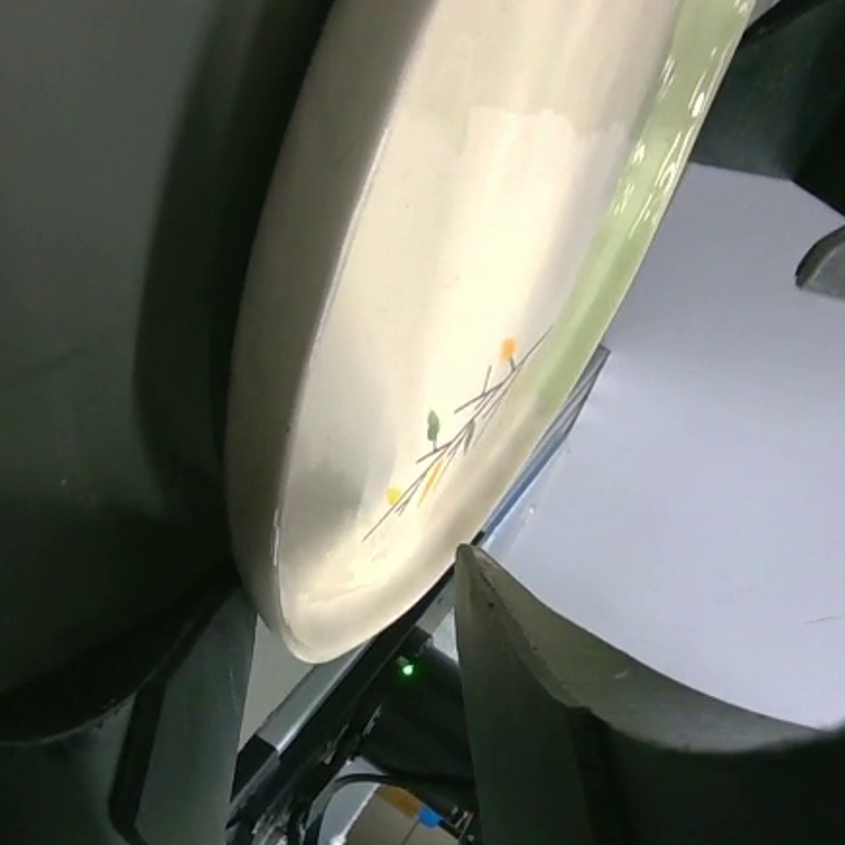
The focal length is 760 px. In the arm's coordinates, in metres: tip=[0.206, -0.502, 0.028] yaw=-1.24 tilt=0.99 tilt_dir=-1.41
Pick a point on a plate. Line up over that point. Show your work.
Plate: at (484, 153)
Going straight down, the gripper lands at: (320, 546)
Gap right in the image ~ 0.052 m
Gap up in the image ~ 0.057 m
Image right, in the arm's axes = (cos(yaw), sin(yaw)) = (cos(-1.24), sin(-1.24)) = (0.325, -0.946)
Image up, in the arm's axes = (-sin(yaw), cos(yaw)) = (0.946, 0.325)
Move = gap right * image right + gap up * image up = 0.052 * (0.325, -0.946) + 0.057 * (0.946, 0.325) = (0.071, -0.031) m
New position = tip + move = (0.206, -0.502) + (0.071, -0.031) = (0.277, -0.533) m
Distance to move = sqrt(0.071**2 + (-0.031)**2) = 0.077 m
Already lined up (within 0.02 m)? 0.077 >= 0.02, so no
